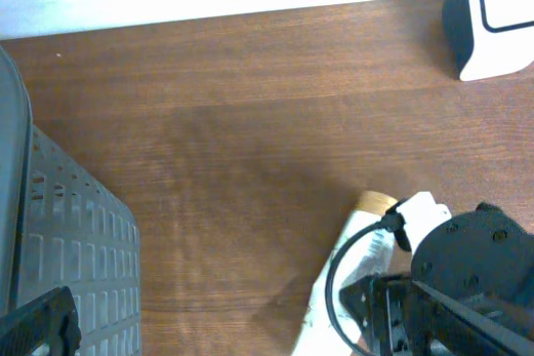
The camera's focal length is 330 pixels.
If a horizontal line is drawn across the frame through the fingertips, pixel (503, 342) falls below it.
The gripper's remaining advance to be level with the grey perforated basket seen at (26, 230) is 0.05m.
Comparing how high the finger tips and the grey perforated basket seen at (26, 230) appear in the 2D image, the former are lower.
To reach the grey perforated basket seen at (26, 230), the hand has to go left.
